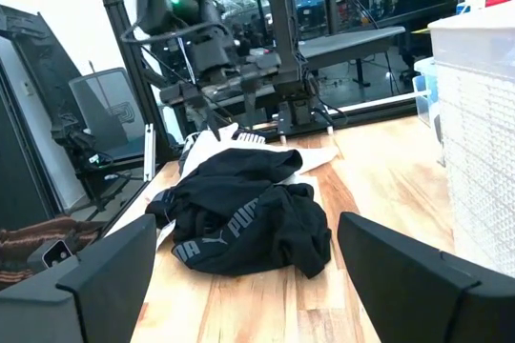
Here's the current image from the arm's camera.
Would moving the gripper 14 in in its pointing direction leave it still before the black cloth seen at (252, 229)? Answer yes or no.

No.

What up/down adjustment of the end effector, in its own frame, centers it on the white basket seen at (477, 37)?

Move the gripper 0.065 m up.

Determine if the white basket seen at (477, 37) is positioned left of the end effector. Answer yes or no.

No.

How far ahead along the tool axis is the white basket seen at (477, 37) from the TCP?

Looks like 0.082 m.

